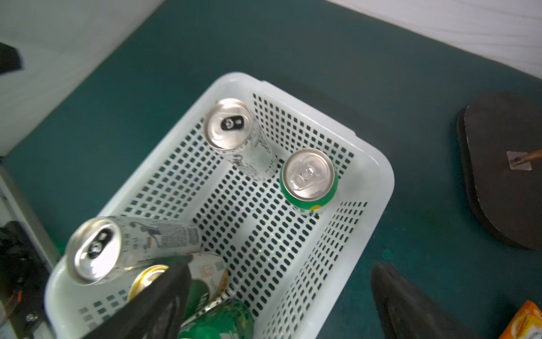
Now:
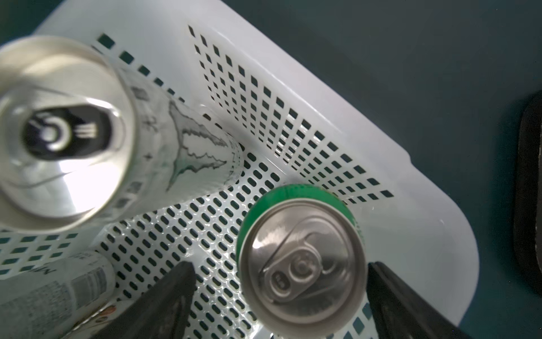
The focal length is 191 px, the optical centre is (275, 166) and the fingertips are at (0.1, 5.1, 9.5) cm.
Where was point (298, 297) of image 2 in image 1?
[307, 186]
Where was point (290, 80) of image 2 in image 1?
[299, 109]
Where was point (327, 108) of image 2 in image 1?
[315, 119]
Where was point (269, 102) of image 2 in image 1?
[290, 121]
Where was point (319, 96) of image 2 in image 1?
[311, 115]
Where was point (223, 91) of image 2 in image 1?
[266, 122]
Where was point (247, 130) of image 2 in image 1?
[279, 145]
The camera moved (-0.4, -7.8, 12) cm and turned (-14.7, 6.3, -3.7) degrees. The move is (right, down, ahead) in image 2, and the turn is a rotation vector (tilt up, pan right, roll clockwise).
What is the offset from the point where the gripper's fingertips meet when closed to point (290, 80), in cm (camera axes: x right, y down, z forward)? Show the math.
In image 1: (299, 109)
Lens distortion: small, but non-square pixels can throw off triangulation
Depth ≈ 10.7 cm
Right of the camera ≈ 0.8 cm
Down from the camera ≈ -4.5 cm
From the fingertips = (right, down, depth) - fingertips = (0.8, -4.5, 10.7) - (0.1, 5.1, 9.5) = (0.7, -9.6, 1.2) cm
Between the fingers? no
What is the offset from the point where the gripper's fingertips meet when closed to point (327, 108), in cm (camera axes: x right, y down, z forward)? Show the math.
In image 1: (315, 119)
Lens distortion: small, but non-square pixels can throw off triangulation
Depth ≈ 10.6 cm
Right of the camera ≈ 2.9 cm
Down from the camera ≈ -3.0 cm
From the fingertips = (right, down, depth) - fingertips = (2.9, -3.0, 10.6) - (0.1, 5.1, 9.5) = (2.8, -8.1, 1.1) cm
Between the fingers? no
